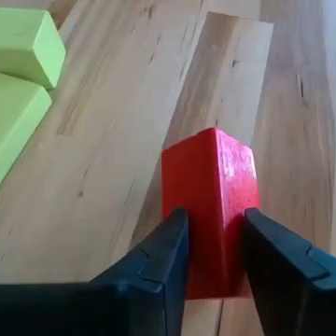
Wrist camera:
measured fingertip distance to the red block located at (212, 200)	2 cm
